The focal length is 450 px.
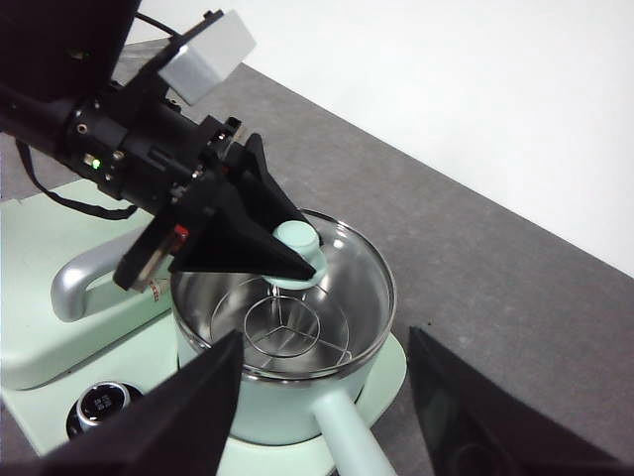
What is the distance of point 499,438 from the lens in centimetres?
7.1

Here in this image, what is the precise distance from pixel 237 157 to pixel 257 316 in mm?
139

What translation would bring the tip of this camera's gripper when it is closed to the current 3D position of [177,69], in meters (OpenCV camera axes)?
(-0.068, -0.106, 0.082)

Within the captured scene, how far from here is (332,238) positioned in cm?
36.1

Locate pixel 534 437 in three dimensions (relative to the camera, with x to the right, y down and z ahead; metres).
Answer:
(0.033, 0.032, 0.071)

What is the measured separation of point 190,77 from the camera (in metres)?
0.208

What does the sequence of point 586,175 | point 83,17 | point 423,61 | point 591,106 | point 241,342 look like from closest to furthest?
point 241,342
point 83,17
point 591,106
point 586,175
point 423,61

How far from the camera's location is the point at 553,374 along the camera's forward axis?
0.474 m

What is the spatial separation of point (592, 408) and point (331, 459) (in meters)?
0.297

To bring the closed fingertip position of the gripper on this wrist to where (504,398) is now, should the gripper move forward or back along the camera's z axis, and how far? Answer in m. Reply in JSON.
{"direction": "back", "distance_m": 0.040}

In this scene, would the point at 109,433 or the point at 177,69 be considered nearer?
the point at 109,433

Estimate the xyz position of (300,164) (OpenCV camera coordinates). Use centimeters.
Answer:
(-3.8, -11.2, 69.2)

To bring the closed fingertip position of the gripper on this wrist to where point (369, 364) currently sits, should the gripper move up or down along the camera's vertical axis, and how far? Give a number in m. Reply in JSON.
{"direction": "down", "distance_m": 0.054}

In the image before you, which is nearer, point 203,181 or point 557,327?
point 203,181

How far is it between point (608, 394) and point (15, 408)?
0.534 meters

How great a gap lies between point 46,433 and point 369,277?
0.245 metres

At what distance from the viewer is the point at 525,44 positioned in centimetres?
57.9

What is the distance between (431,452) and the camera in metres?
0.104

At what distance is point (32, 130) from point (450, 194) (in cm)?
58.9

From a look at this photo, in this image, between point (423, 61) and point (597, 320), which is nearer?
point (597, 320)

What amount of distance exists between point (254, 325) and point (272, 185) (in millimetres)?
118

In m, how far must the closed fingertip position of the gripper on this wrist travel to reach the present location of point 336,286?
0.236

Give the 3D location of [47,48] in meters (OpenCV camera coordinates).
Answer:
(-0.120, -0.081, 0.193)

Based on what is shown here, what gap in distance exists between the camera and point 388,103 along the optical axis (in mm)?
755

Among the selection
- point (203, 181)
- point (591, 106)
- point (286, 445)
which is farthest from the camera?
point (591, 106)

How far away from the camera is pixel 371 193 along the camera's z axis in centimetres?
66.7

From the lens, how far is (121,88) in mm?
230
